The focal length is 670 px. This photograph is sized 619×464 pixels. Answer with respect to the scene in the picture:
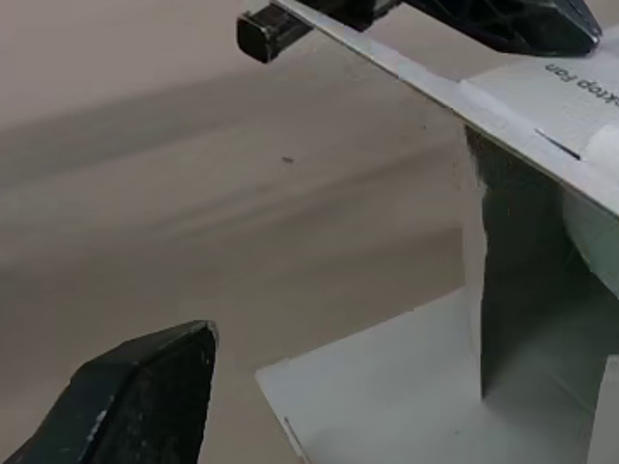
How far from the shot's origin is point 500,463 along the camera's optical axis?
6.98 inches

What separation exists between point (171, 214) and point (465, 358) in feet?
0.50

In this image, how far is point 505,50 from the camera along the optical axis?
7.43 inches

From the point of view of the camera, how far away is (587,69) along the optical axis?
0.566 feet

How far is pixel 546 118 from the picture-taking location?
0.15 m

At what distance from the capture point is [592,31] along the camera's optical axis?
6.91 inches

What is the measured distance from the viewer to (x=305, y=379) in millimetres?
215

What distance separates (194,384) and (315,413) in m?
0.12

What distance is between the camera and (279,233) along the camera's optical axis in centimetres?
27.8

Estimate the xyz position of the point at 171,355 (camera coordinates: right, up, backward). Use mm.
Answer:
(-17, -15, -84)

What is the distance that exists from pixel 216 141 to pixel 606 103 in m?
0.22

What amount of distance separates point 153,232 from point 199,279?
0.04 m

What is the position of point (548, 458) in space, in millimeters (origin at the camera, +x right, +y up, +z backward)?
(66, -63, -175)

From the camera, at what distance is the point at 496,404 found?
0.19 meters

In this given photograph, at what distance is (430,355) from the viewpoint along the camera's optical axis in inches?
8.33

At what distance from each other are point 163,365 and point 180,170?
257 millimetres

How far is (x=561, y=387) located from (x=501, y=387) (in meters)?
0.02

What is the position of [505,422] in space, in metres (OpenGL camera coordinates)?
(0.057, -0.056, -0.187)
